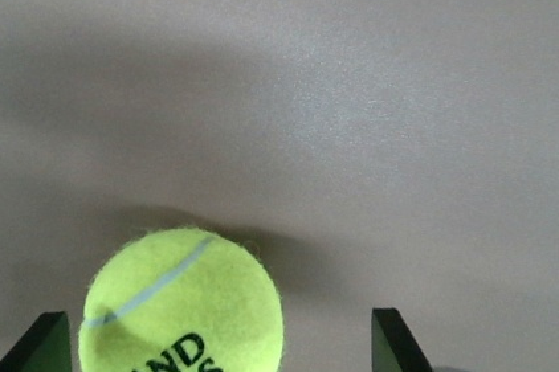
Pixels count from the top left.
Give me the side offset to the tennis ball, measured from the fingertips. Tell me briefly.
10 millimetres to the left, roughly.

